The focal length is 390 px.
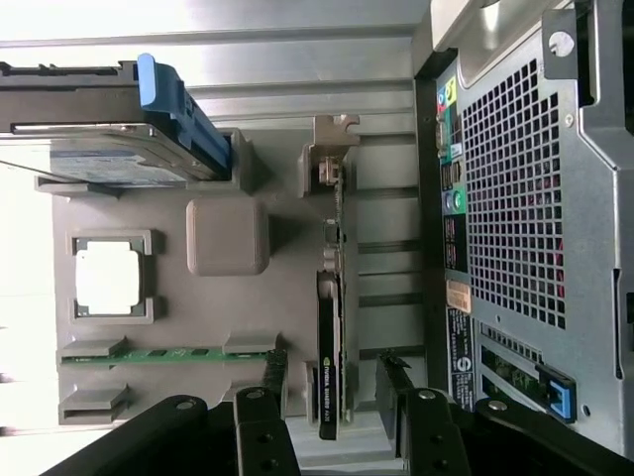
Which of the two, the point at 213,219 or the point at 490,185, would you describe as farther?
the point at 490,185

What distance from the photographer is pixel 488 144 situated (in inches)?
8.15

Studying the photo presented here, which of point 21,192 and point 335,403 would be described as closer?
point 335,403

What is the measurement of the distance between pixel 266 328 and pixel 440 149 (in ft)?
0.57

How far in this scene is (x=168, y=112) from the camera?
0.13 meters

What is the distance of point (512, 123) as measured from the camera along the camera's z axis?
7.22 inches

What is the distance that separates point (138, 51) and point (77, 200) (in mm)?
117

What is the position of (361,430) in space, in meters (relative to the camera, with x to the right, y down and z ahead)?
(0.034, 0.141, 0.292)

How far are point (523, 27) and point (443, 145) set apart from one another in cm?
9.8

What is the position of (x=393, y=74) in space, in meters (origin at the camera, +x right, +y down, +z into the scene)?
(0.057, -0.124, 0.287)

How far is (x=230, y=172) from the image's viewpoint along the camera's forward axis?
24.5 centimetres

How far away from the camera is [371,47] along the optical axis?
286 mm

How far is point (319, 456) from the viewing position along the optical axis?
291 mm

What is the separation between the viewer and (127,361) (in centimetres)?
25.3

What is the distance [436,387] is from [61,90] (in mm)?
275

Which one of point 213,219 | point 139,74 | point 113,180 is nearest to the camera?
point 139,74

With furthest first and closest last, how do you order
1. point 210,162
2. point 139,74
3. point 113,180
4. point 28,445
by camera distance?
point 28,445
point 113,180
point 210,162
point 139,74

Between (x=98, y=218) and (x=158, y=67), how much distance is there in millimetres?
191

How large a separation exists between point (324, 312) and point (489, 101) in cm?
14.0

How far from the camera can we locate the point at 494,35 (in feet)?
0.64

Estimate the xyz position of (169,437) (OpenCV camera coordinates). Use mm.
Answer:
(-32, 43, 84)

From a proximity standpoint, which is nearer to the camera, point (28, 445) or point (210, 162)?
point (210, 162)

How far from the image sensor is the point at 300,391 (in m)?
0.28
